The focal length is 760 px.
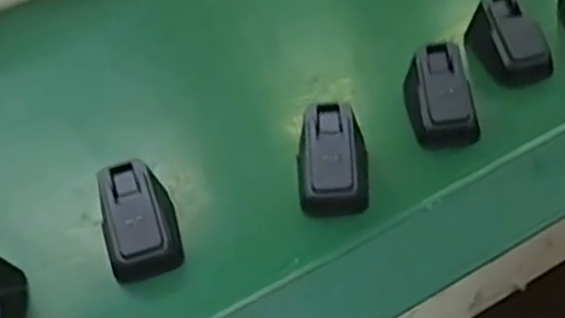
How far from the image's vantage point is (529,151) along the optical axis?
0.476m

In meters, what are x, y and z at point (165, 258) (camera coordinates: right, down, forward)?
(-0.068, 0.058, 0.445)

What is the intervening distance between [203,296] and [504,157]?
208 millimetres

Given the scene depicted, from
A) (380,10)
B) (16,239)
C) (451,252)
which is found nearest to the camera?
(451,252)

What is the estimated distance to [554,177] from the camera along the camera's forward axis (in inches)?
18.25

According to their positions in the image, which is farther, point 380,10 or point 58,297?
point 380,10

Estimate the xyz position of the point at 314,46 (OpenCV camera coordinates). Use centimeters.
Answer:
(5.1, -17.7, 119.4)

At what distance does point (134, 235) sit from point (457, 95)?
0.225 meters

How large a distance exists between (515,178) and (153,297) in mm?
230

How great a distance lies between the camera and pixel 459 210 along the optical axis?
0.457m

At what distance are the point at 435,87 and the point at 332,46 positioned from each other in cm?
70.8

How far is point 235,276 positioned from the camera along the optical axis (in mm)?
448

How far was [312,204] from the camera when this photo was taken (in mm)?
469

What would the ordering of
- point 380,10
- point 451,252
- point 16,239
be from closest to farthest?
point 451,252 < point 16,239 < point 380,10

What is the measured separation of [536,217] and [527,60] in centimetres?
13.6

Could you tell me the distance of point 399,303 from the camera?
0.432m

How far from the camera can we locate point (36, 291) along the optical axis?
454mm

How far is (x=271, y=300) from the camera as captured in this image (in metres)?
0.433

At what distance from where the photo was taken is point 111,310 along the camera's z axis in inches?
17.43

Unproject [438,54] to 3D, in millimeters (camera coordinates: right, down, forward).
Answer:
(104, -70, 507)

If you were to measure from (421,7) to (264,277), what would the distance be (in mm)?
824

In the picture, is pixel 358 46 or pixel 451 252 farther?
pixel 358 46

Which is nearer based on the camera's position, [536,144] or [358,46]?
[536,144]
